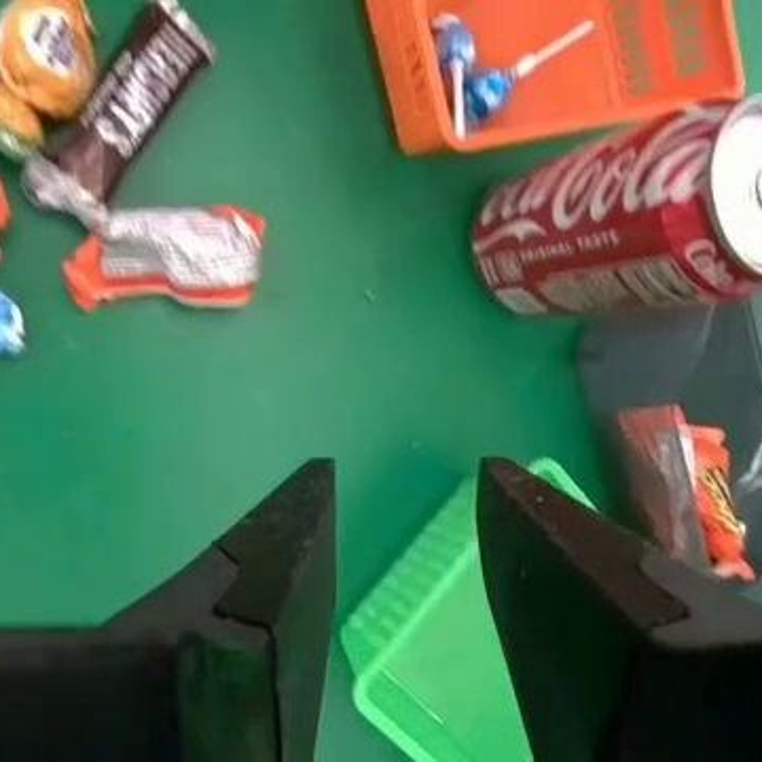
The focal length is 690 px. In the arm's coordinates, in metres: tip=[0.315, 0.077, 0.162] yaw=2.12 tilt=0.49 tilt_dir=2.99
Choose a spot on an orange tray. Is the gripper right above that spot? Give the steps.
Orange tray: at (655, 62)
Spot straight below the gripper: (228, 429)
Error right in the picture ≈ 0.191 m
Error up in the picture ≈ 0.166 m
Picture right, in the arm's axes = (cos(yaw), sin(yaw)) = (cos(2.12), sin(2.12)) = (-0.522, 0.853)
Picture up, in the arm's axes = (-sin(yaw), cos(yaw)) = (-0.853, -0.522)
Move = error right · picture right + error up · picture up = 0.191 · (-0.522, 0.853) + 0.166 · (-0.853, -0.522) = (-0.241, 0.076) m
New position = tip + move = (0.315, 0.077) + (-0.241, 0.076) = (0.074, 0.153) m
Length of the move = √((-0.241)² + 0.076²) = 0.253 m
Lined up (within 0.02 m)? 0.253 ≥ 0.02, so no
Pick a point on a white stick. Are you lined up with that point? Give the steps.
White stick: at (532, 60)
Spot straight below the gripper: (228, 429)
Error right in the picture ≈ 0.135 m
Error up in the picture ≈ 0.165 m
Picture right, in the arm's axes = (cos(yaw), sin(yaw)) = (cos(2.12), sin(2.12)) = (-0.522, 0.853)
Picture up, in the arm's axes = (-sin(yaw), cos(yaw)) = (-0.853, -0.522)
Move = error right · picture right + error up · picture up = 0.135 · (-0.522, 0.853) + 0.165 · (-0.853, -0.522) = (-0.211, 0.029) m
New position = tip + move = (0.315, 0.077) + (-0.211, 0.029) = (0.104, 0.106) m
Length of the move = √((-0.211)² + 0.029²) = 0.213 m
Lined up (within 0.02 m)? 0.213 ≥ 0.02, so no
